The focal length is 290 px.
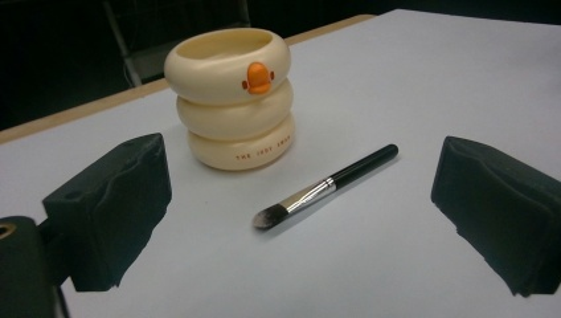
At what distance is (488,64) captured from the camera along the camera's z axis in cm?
42.1

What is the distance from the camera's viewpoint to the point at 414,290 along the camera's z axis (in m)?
0.162

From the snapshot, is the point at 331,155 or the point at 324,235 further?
the point at 331,155

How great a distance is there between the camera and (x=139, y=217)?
0.246 ft

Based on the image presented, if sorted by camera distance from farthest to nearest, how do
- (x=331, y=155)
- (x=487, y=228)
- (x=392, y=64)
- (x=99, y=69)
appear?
(x=99, y=69)
(x=392, y=64)
(x=331, y=155)
(x=487, y=228)

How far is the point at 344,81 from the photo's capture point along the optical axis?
1.313 feet

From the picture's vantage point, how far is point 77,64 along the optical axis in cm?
139.5

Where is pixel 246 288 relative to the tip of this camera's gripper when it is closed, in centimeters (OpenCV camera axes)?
(-3.0, 7.5, 5.9)

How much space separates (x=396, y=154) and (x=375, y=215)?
0.231 feet

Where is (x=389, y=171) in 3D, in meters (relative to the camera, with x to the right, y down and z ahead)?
(0.093, 0.011, 0.245)

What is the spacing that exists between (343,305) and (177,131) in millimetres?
248

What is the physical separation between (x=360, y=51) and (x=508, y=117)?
10.40 inches

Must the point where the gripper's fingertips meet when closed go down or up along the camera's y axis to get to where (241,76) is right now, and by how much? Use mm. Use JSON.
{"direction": "up", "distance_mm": 60}

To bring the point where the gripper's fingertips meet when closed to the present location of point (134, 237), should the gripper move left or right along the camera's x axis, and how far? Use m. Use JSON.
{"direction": "left", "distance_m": 0.047}

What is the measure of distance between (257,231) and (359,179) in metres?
0.095

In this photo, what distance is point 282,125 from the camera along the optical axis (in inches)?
9.88

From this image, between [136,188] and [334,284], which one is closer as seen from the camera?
[136,188]

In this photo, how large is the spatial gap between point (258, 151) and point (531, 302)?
0.639ft

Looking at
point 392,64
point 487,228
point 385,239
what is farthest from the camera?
point 392,64

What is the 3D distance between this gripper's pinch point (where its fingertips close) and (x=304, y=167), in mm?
145

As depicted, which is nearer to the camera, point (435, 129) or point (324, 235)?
point (324, 235)

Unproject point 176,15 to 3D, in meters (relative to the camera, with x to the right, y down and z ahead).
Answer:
(-0.605, -0.837, 1.660)

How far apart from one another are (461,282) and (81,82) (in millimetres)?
1751

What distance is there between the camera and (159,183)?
8.3cm

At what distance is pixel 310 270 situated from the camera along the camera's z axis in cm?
17.6

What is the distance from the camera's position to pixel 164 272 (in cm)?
18.3

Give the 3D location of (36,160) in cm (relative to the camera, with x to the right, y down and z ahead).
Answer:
(-25.4, 0.2, 29.6)
